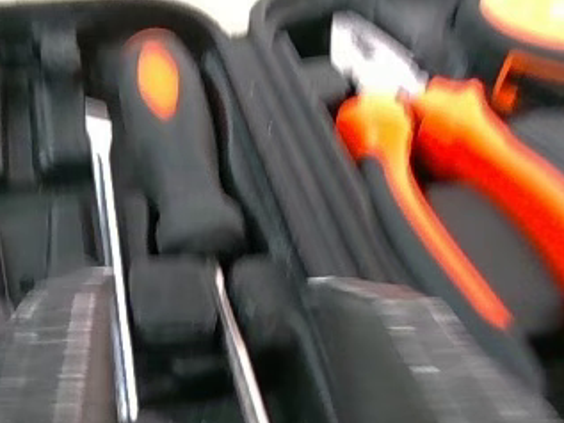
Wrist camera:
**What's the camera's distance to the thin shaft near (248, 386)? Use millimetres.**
141 mm.

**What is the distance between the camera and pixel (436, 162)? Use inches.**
7.8 in.

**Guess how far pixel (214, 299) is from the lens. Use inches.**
6.0 in.

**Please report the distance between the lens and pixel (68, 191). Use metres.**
0.190 m.

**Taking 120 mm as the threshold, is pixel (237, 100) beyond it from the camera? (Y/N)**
Y.

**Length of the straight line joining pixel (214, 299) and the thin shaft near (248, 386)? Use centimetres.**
2.2 cm.

